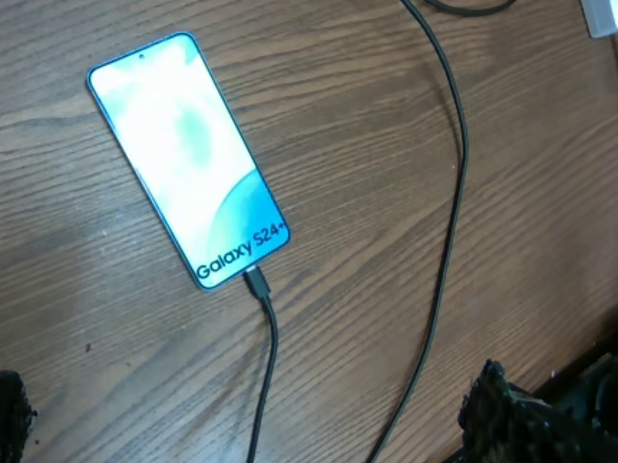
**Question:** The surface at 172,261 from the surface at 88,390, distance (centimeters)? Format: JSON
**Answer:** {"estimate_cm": 9.5}

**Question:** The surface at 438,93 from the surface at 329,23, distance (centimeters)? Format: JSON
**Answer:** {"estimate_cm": 11.2}

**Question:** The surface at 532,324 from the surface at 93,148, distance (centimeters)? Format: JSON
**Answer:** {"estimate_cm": 40.9}

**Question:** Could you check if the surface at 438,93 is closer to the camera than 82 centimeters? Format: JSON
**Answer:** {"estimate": true}

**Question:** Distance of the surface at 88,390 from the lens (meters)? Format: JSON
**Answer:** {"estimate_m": 0.274}

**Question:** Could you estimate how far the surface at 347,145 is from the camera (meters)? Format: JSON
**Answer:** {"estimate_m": 0.361}

